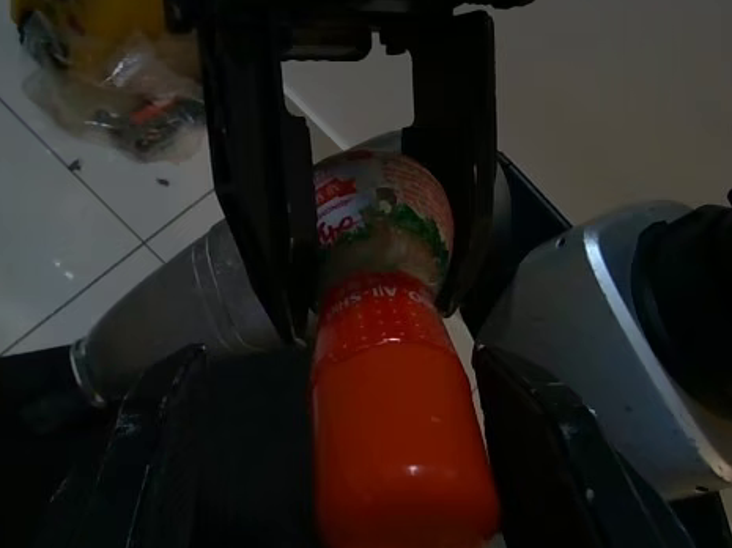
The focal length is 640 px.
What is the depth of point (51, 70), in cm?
96.5
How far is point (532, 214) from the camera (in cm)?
30.6
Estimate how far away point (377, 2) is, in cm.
13.5
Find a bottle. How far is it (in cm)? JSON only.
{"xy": [406, 499], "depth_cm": 8.5}
